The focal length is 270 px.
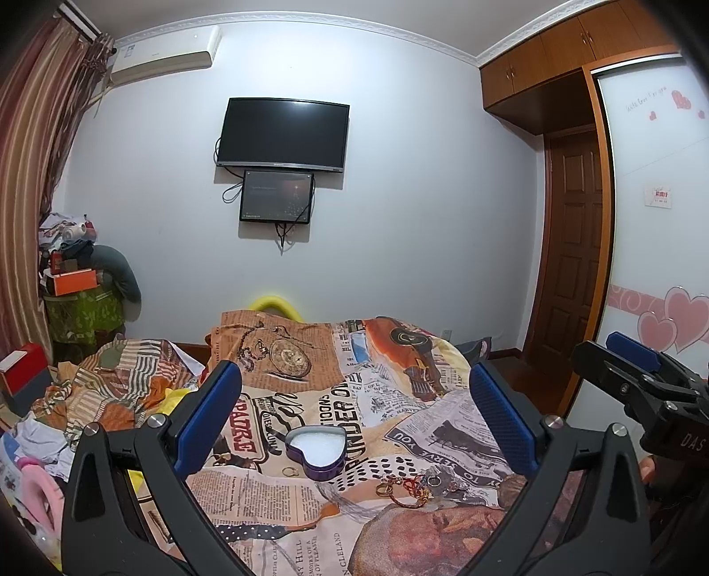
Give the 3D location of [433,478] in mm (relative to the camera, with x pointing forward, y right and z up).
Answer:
(295, 107, -266)

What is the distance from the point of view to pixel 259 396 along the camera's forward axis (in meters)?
0.592

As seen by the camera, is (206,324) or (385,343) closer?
(385,343)

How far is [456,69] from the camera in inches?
59.85

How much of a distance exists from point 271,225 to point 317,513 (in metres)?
1.448

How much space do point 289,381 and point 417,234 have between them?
1.311 metres

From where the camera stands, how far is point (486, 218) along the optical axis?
1.802 m

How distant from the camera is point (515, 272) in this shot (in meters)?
1.967

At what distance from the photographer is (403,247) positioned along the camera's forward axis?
169.3cm

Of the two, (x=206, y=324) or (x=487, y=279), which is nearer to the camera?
(x=206, y=324)

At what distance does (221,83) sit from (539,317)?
2.908 meters

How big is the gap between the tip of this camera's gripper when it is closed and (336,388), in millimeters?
475

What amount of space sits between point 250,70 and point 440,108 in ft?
4.310

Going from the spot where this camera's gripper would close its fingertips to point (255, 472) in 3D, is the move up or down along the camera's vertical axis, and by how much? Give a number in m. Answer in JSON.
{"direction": "down", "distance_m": 0.237}

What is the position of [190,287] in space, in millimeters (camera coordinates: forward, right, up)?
(1423, -988, -11)

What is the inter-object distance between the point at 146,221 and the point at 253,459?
159.5 centimetres

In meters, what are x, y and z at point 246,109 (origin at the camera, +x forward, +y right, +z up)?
(1.235, -0.625, 1.009)

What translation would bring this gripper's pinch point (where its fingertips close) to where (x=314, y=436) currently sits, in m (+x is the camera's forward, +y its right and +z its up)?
(0.260, -0.067, -0.210)

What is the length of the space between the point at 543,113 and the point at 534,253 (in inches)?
46.89

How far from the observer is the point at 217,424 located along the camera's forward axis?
83mm

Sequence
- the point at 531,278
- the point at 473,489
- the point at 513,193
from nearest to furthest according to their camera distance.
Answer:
the point at 473,489 < the point at 513,193 < the point at 531,278

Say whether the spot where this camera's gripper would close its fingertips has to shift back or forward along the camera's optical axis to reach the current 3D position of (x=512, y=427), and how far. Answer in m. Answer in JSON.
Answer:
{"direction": "back", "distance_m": 0.059}

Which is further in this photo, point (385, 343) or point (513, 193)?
point (513, 193)

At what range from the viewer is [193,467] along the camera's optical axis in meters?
0.061

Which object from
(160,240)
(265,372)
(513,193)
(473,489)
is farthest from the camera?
(513,193)

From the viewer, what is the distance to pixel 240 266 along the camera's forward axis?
1.483 metres

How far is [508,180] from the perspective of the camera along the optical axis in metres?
1.795
